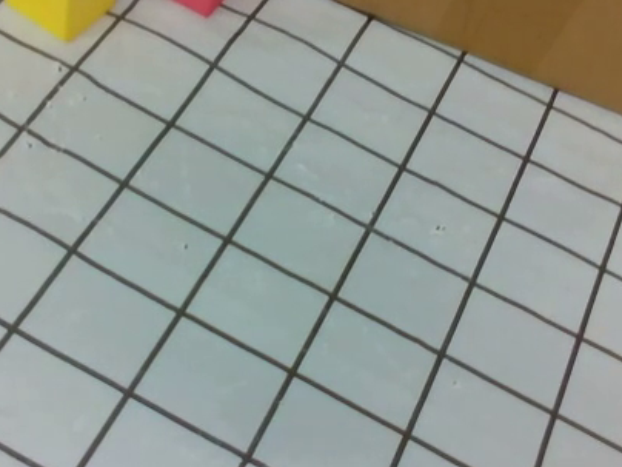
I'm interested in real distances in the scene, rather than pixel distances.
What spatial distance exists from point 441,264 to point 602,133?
12.3 centimetres

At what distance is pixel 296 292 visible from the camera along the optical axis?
0.362 meters

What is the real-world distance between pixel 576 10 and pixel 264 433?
23.3 centimetres

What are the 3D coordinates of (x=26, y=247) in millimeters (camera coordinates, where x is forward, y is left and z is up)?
(342, 106, -5)

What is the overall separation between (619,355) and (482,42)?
16.0 cm

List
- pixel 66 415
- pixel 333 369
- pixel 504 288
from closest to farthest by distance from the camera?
pixel 66 415, pixel 333 369, pixel 504 288

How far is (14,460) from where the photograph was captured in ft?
0.972

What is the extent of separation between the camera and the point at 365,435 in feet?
1.100

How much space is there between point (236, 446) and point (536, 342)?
13.3 cm

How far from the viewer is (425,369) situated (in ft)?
1.175

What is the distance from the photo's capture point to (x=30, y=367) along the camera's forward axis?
316mm

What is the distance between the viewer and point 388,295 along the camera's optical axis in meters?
0.373

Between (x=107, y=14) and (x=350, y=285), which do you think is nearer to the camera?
(x=350, y=285)

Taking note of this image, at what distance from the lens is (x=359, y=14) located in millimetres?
460

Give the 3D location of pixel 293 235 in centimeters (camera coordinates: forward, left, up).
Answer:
(37.7, 0.7, -0.1)

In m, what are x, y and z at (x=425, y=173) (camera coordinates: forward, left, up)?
(0.415, -0.050, 0.026)

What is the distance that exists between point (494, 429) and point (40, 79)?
0.754ft

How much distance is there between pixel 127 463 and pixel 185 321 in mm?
59

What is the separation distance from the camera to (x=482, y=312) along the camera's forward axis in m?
0.381

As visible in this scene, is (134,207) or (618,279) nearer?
(134,207)

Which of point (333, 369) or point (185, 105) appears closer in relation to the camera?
point (333, 369)

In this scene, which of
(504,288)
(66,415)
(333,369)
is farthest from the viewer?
(504,288)

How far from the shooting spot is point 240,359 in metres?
0.339
